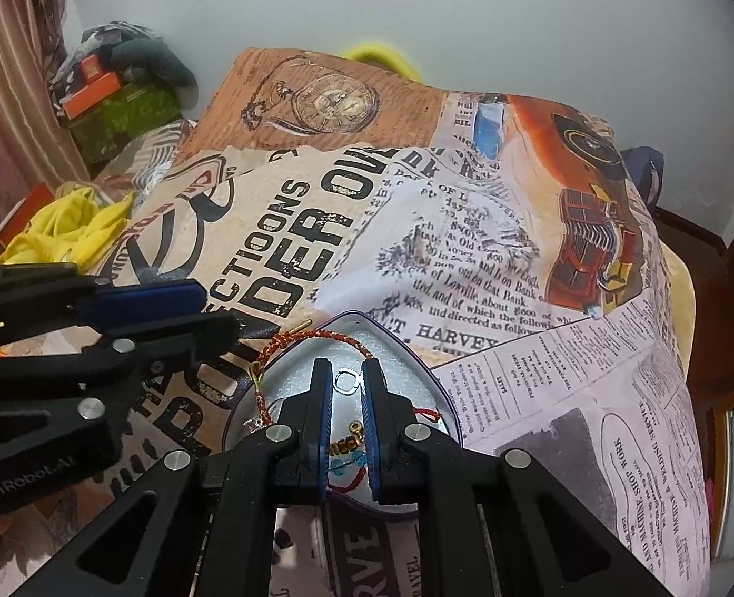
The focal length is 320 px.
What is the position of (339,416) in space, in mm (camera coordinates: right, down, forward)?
(-12, 52, 137)

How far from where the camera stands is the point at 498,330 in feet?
0.610

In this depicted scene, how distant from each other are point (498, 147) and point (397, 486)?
48.1cm

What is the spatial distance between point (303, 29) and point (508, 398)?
140.5cm

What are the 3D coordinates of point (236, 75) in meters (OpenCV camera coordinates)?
(-0.230, -0.407, 0.455)

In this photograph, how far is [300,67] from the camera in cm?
43.5

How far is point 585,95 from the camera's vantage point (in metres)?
0.863

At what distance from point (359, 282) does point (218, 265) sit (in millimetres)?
107

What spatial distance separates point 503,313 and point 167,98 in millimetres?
1759

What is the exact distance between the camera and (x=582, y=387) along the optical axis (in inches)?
5.95

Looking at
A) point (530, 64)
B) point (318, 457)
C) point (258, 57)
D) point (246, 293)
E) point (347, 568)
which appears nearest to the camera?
point (318, 457)

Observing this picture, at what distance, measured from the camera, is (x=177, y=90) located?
3.934 ft

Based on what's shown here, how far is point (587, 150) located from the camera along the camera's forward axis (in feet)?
1.303

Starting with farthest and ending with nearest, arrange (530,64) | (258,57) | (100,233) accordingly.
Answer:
(530,64) > (258,57) > (100,233)

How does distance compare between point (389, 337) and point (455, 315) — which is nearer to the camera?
point (389, 337)

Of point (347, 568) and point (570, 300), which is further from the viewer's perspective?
point (570, 300)

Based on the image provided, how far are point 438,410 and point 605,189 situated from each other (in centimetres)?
43.0

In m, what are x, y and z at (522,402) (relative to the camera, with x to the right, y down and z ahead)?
(0.082, 0.055, 0.151)

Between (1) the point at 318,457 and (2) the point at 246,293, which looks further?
(2) the point at 246,293

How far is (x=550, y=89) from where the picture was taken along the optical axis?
91.1cm

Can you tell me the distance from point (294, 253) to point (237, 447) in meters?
0.163

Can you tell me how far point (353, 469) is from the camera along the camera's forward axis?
120 mm

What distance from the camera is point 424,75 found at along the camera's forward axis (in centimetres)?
103.0
